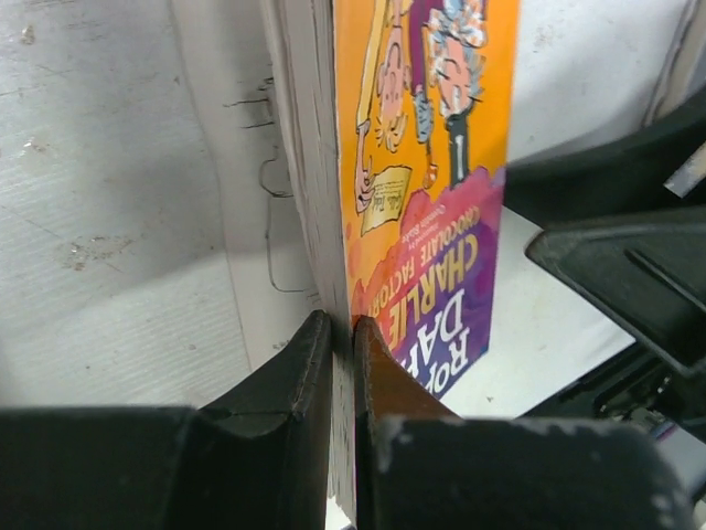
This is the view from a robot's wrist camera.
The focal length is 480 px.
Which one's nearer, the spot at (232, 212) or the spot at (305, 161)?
The spot at (305, 161)
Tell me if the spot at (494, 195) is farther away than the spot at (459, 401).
No
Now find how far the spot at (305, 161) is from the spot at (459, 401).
Approx. 21.3 centimeters
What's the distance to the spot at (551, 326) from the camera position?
Approx. 31.4 centimeters
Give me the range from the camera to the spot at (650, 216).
Approx. 16.8 centimeters
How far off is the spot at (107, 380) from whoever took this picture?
Approx. 17.9 centimeters
